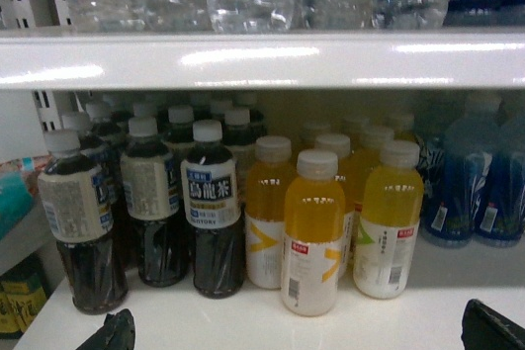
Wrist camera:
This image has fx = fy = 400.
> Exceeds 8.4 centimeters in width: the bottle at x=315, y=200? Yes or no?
no
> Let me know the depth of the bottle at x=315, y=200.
about 39.4 centimeters
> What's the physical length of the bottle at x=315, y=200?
about 18.6 centimeters
